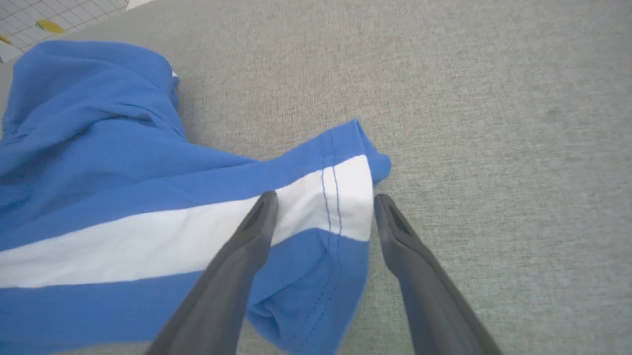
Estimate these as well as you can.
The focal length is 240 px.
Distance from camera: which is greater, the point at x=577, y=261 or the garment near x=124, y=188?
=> The garment near x=124, y=188.
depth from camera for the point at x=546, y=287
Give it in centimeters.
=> 10.3 cm.
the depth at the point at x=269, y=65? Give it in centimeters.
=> 18.0 cm.
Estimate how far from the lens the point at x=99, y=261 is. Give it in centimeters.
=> 12.0 cm.
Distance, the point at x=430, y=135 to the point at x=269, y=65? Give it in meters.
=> 0.123 m.
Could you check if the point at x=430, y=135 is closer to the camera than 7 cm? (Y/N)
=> N.
